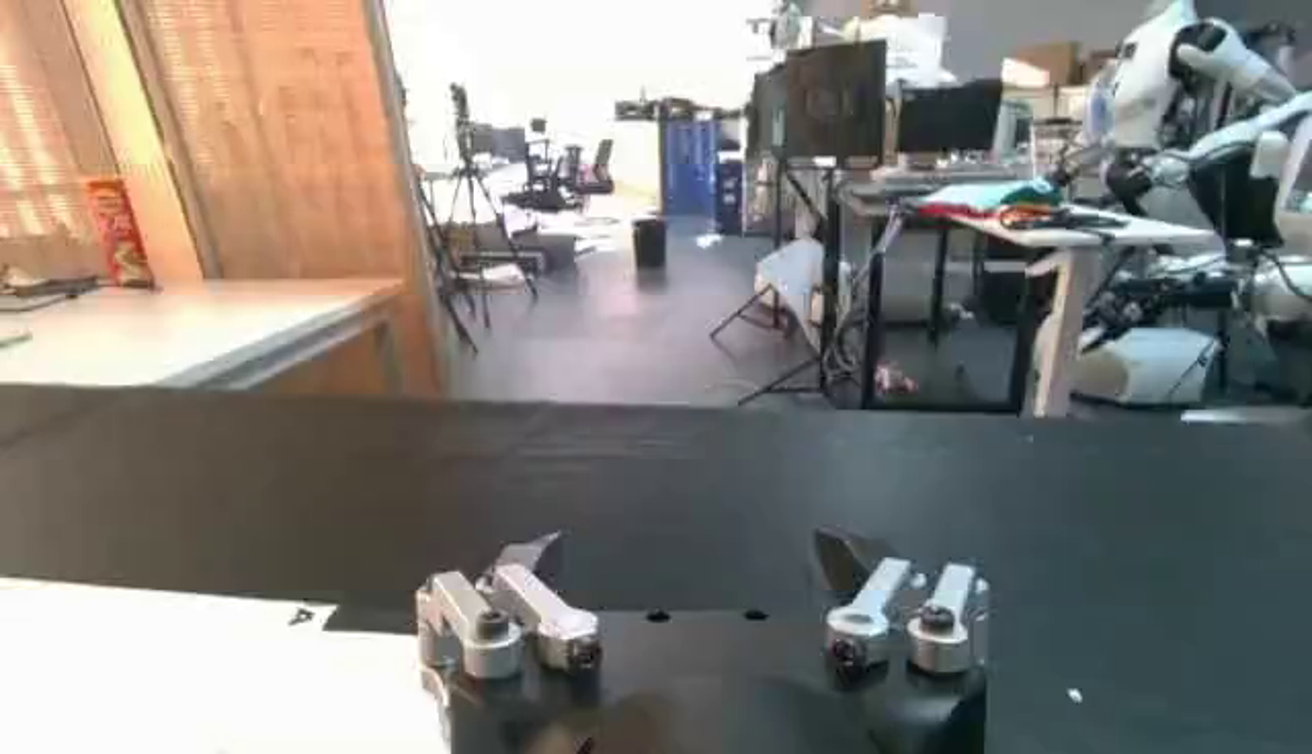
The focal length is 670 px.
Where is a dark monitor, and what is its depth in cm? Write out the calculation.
Position in the image: (946, 115)
Edge pixels: (949, 87), (949, 150)
Size in the image = 150 - 87 = 63 px
Real size: about 36.3 cm
Depth = focal length * real size / size in the image = 670 * 36.3 / 63 = 386.0 cm
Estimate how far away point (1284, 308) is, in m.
1.26
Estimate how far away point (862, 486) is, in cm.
47.5
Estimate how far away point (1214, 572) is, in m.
0.37
